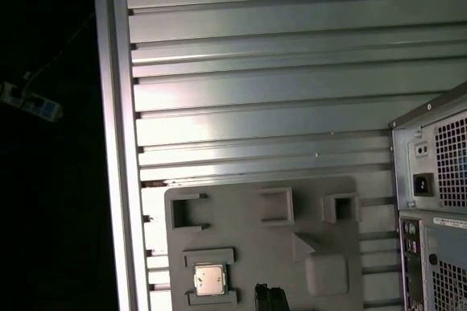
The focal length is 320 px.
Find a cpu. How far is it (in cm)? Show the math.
Location: (210, 280)
Edges: (209, 263), (211, 295)
Span in the image = √((211 - 209)² + (295 - 263)²) = 32 px
Real span ≈ 3.5 cm
Distance from the camera = focal length × real span / span in the image = 320 × 3.5 / 32 = 35.0 cm
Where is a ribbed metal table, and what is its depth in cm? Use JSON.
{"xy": [258, 97], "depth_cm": 36.7}
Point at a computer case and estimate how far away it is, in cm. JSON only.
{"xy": [459, 226], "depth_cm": 25.1}
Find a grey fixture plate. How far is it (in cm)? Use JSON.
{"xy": [258, 234], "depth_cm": 36.2}
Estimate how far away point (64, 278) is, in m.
1.201
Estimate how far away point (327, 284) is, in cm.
22.3
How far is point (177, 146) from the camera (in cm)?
36.9
